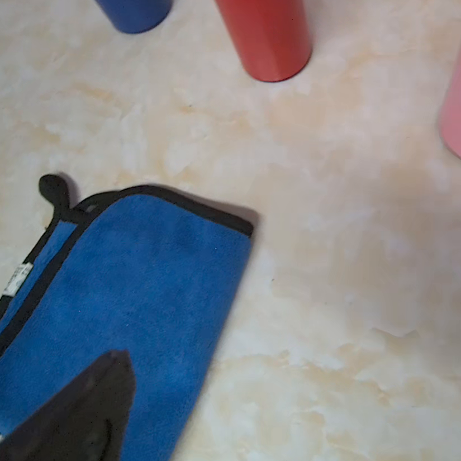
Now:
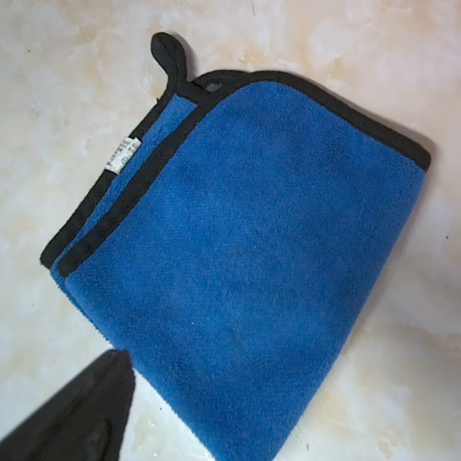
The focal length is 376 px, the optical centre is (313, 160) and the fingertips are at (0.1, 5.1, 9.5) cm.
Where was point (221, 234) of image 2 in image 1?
[101, 322]
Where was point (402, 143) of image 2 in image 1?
[230, 219]
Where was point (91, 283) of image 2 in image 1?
out of view
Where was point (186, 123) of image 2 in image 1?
[68, 241]
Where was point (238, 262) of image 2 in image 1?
[115, 341]
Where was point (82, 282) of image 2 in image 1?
out of view
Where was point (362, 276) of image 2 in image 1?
[207, 325]
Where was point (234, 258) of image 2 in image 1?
[111, 339]
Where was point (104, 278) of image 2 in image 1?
[3, 386]
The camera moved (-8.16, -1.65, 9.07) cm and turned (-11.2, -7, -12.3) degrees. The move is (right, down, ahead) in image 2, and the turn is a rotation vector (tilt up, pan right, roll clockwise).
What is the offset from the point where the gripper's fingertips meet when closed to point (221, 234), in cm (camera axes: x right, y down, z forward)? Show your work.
Match in image 1: (101, 322)
Lens distortion: small
With the camera's turn undone = (101, 322) rotated by (11.2, 7, 12.3) degrees = (148, 196)
Disparity in x = 148 - 221 = -73 px
Pixels from centre = 148 - 313 = -165 px
Depth = (focal length * move right - pixels from centre * move ahead) / disparity = (376 * (-8.16) - (-165) * 9.07) / (-73) = (-3068.16 - (-1496.55)) / (-73) = -1571.61 / (-73) = 21.5 cm
Right of the camera ~ -5.3 cm
Down from the camera ~ 4.0 cm
From the fingertips = (right, down, depth) - fingertips = (-5.3, 4.0, 21.5) - (0.1, 5.1, 9.5) = (-5.4, -1.1, 12.0) cm
Is that point where the fingertips would close? no
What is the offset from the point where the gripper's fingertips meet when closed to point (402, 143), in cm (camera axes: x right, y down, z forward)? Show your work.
Match in image 1: (230, 219)
Lens distortion: small
With the camera's turn undone = (230, 219) rotated by (11.2, 7, 12.3) degrees = (275, 131)
Disparity in x = 275 - 402 = -127 px
Pixels from centre = 275 - 313 = -38 px
Depth = (focal length * move right - pixels from centre * move ahead) / disparity = (376 * (-8.16) - (-38) * 9.07) / (-127) = (-3068.16 - (-344.66)) / (-127) = -2723.5 / (-127) = 21.4 cm
Right of the camera = (x - centre x) * depth / focal length = (402 - 313) * 21.4 / 376 = 5.1 cm
Down from the camera = (y - centre y) * depth / focal length = (143 - 160) * 21.4 / 376 = -1.0 cm
From the fingertips = (right, down, depth) - fingertips = (5.1, -1.0, 21.4) - (0.1, 5.1, 9.5) = (5.0, -6.1, 11.9) cm
Is that point where the fingertips would close? no
